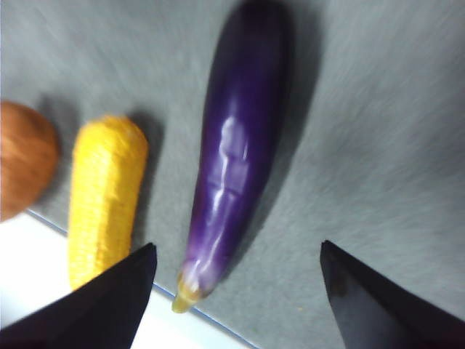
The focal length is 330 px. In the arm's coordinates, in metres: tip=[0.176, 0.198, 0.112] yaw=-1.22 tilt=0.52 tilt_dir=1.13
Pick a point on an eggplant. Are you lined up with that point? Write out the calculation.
Eggplant: pixel (251, 68)
Going straight down, the gripper lands at: (292, 219)
Gap right in the picture ≈ -0.016 m
Gap up in the picture ≈ 0.086 m
Picture right, in the arm's axes = (cos(yaw), sin(yaw)) = (cos(-1.22), sin(-1.22)) = (0.344, -0.939)
Picture up, in the arm's axes = (-sin(yaw), cos(yaw)) = (0.939, 0.344)
Move = gap right · picture right + gap up · picture up = -0.016 · (0.344, -0.939) + 0.086 · (0.939, 0.344) = (0.075, 0.045) m
Goal = tip + move = (0.176, 0.198) + (0.075, 0.045) = (0.251, 0.243) m
Distance to move = √(0.075² + 0.045²) = 0.087 m
Lined up (within 0.02 m)? 0.087 ≥ 0.02, so no
